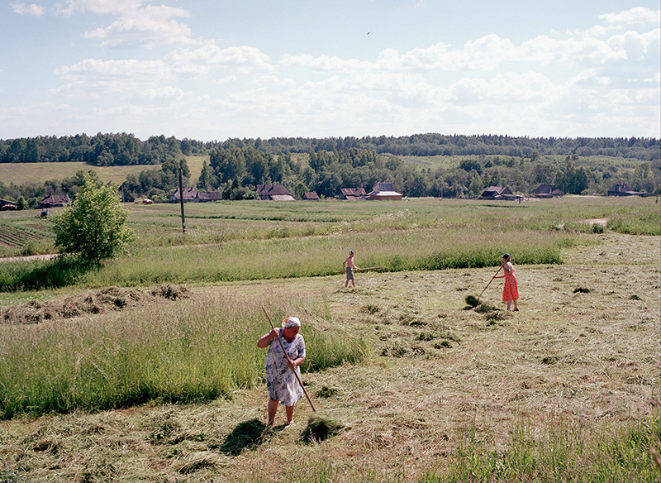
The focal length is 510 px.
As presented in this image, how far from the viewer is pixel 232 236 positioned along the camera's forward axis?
3794 cm

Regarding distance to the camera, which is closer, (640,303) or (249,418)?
(249,418)

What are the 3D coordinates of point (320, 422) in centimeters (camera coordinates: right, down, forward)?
(-13, 231, 651)

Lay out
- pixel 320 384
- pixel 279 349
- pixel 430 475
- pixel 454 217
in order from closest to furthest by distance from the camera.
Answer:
1. pixel 430 475
2. pixel 279 349
3. pixel 320 384
4. pixel 454 217

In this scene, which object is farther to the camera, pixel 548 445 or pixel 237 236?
pixel 237 236

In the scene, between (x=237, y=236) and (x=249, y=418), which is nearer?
(x=249, y=418)

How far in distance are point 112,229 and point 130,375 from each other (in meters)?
15.9

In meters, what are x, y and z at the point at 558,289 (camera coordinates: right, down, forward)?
(7.67, 1.60, 17.08)

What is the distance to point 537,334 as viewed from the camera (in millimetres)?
11414

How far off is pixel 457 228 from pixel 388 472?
103 feet

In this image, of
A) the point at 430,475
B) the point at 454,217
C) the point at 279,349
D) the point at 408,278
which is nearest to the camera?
the point at 430,475

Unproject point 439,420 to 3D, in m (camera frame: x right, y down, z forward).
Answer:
(1.47, 2.41, 6.86)

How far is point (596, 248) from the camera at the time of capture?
28344mm

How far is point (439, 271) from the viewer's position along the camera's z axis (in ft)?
72.6

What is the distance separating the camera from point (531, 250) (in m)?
24.7

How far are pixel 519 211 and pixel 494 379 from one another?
59.0m

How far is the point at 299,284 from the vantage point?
19.6m

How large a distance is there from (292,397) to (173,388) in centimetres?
231

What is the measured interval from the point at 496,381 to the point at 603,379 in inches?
70.3

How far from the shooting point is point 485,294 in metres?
16.5

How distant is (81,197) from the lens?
22.1m

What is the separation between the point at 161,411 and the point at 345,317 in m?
6.48

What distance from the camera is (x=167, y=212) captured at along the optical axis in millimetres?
76000
